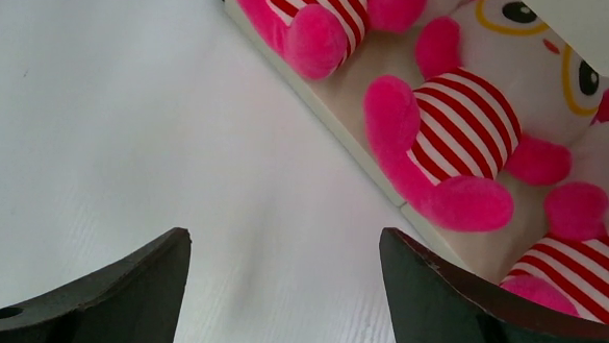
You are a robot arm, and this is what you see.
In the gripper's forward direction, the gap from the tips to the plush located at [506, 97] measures 12.4 cm.
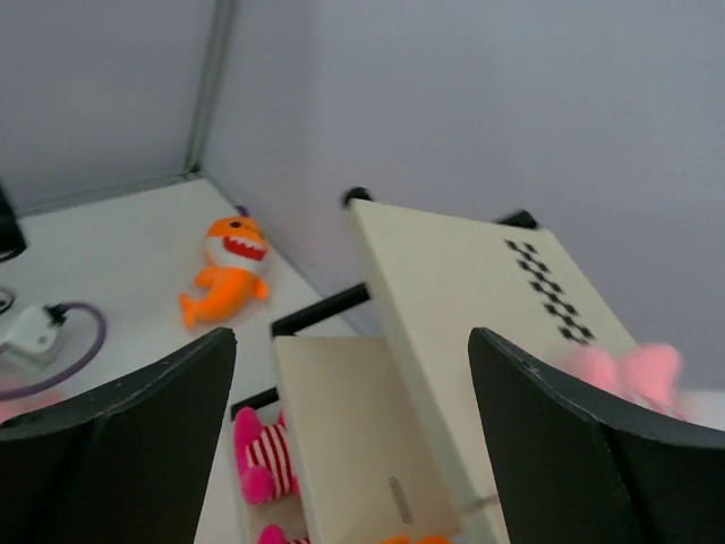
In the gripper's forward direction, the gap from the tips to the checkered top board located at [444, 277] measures 13.3 cm.
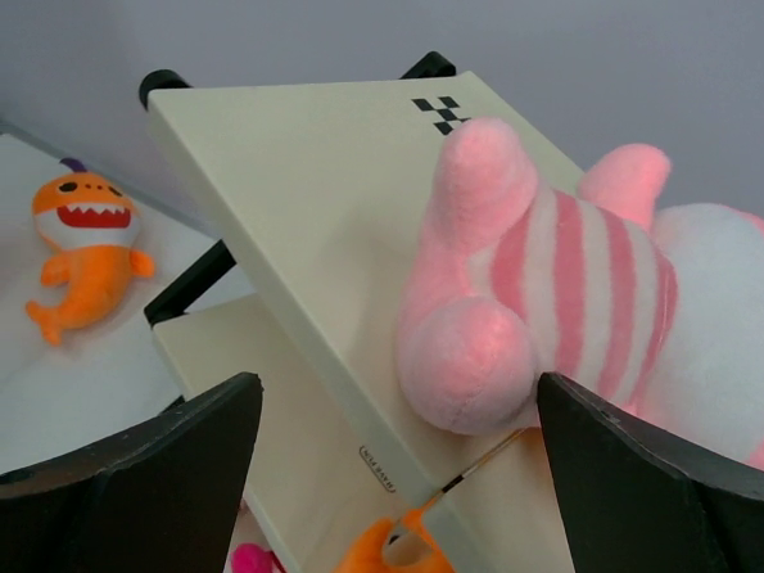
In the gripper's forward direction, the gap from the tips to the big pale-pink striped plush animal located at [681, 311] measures 3.2 cm.
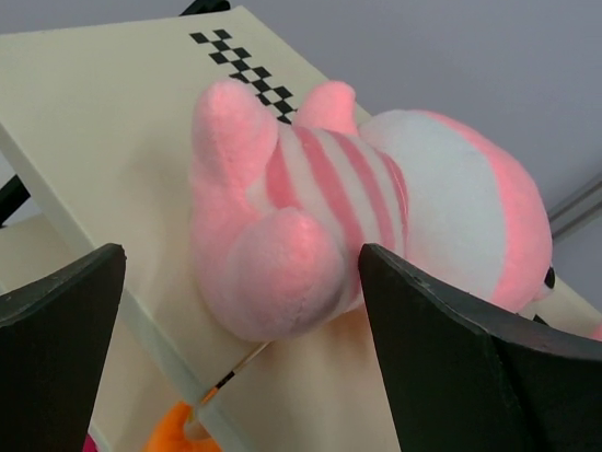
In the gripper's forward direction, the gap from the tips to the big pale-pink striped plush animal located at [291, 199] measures 1.8 cm.
